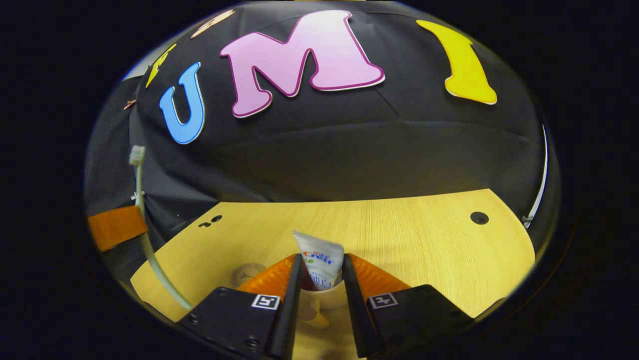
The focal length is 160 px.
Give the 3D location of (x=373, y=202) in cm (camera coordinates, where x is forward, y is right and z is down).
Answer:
(43.8, 15.0, 5.9)

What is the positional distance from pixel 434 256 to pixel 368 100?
0.360 m

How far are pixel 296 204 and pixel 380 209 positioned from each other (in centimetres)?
28.6

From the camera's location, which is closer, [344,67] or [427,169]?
[344,67]

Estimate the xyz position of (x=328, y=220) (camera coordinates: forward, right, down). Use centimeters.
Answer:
(41.7, 2.1, 11.0)

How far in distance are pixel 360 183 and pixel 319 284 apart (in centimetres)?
33.3

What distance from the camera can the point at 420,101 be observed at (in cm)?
24.2

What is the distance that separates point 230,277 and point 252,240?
151 millimetres

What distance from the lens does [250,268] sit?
28.4 centimetres

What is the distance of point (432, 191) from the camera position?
0.370 meters

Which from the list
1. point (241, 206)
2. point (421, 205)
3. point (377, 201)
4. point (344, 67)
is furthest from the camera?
point (241, 206)

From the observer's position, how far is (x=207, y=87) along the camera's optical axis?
11.74 inches

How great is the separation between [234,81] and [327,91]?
24.4cm

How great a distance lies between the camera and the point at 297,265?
11.5cm

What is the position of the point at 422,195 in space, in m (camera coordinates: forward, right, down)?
(0.389, 0.288, 0.036)

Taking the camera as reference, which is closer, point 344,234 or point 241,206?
point 344,234

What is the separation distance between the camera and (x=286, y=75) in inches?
10.48

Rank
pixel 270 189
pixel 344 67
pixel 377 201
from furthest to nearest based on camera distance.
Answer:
pixel 270 189, pixel 377 201, pixel 344 67

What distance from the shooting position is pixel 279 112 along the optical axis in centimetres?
32.5

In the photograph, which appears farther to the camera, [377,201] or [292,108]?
[377,201]

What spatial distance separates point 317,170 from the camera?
418 millimetres

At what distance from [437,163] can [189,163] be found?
0.866 metres

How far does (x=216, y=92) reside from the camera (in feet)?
1.007
